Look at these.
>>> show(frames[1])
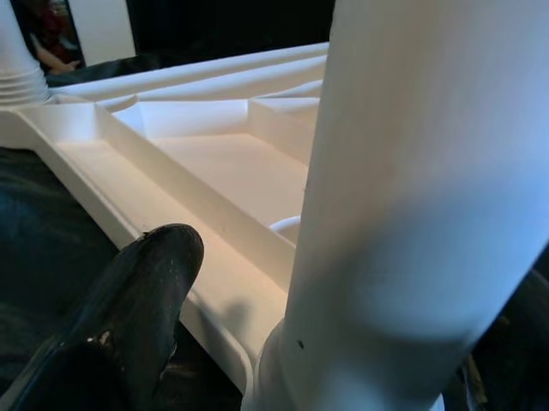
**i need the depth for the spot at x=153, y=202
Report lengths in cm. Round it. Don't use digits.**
twenty-two centimetres

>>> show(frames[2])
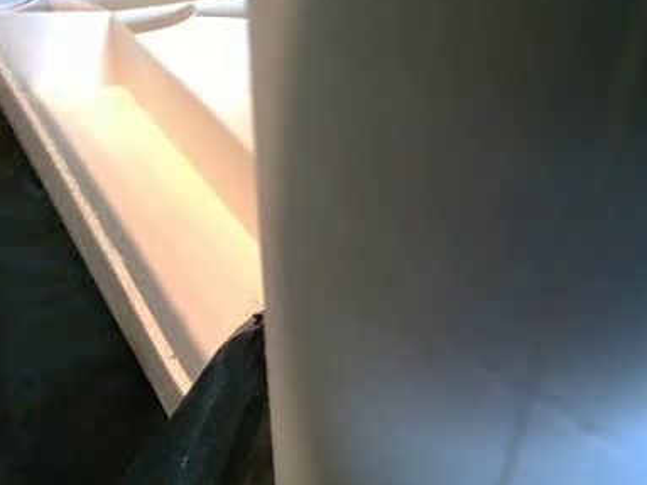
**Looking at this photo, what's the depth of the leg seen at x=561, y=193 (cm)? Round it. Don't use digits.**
four centimetres

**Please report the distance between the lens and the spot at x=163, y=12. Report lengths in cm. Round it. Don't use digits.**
thirty-two centimetres

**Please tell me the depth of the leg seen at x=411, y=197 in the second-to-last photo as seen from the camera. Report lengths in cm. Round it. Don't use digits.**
five centimetres

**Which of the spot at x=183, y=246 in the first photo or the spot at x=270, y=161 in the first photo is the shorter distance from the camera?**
the spot at x=183, y=246 in the first photo

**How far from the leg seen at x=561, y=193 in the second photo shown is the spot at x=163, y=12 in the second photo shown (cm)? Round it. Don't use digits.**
thirty-one centimetres

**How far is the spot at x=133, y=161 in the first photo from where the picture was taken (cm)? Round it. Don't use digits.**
twenty-six centimetres

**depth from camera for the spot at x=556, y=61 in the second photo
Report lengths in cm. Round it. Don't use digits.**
four centimetres

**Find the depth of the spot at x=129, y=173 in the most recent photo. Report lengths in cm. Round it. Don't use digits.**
twenty-four centimetres

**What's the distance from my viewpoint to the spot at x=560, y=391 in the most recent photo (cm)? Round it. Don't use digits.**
five centimetres

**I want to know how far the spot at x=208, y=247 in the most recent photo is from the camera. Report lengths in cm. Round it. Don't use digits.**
twenty-one centimetres

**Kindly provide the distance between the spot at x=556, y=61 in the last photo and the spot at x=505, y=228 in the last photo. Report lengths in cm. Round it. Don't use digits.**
one centimetre

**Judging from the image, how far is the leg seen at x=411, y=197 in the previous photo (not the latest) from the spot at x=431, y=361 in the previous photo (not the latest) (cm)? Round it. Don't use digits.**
three centimetres

